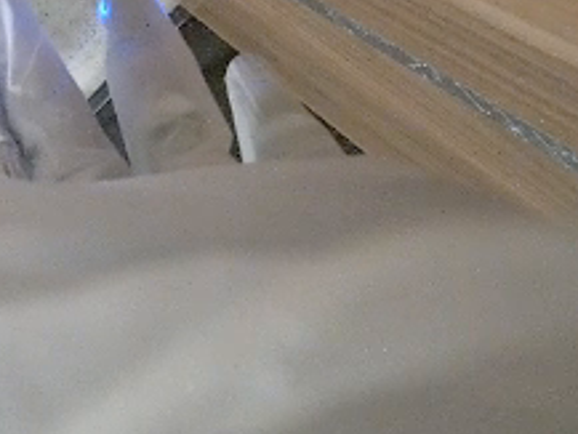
Measured from the camera, the spot at pixel 422,126 is 40.9 centimeters away.
The spot at pixel 315,3 and the spot at pixel 387,46 sit about 5.3 centimeters from each other.
As far as I can tell, the spot at pixel 387,46 is 34.0 centimeters from the camera.
Between the spot at pixel 515,174 and the spot at pixel 507,41, the one more in the foreground is the spot at pixel 507,41.
